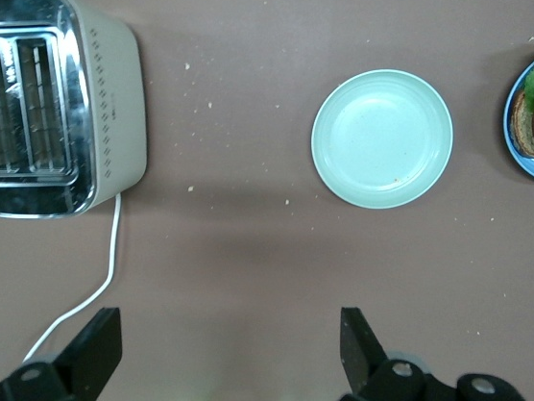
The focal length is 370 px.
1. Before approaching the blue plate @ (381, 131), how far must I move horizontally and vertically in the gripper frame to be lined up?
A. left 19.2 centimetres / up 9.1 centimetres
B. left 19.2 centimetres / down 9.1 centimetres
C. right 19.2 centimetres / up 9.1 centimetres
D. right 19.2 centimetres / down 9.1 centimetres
C
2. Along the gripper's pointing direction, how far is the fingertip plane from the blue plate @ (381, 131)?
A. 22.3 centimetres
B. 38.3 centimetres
B
